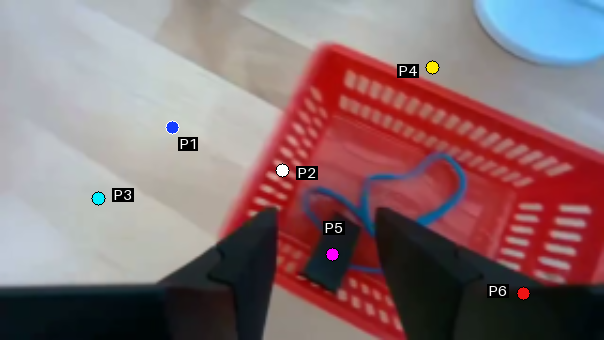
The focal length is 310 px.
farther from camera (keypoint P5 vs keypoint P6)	keypoint P5
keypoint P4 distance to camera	8 in
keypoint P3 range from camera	8 in
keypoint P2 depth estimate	6 in
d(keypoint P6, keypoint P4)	7 in
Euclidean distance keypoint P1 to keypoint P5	5 in
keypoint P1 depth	8 in
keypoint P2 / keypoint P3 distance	5 in
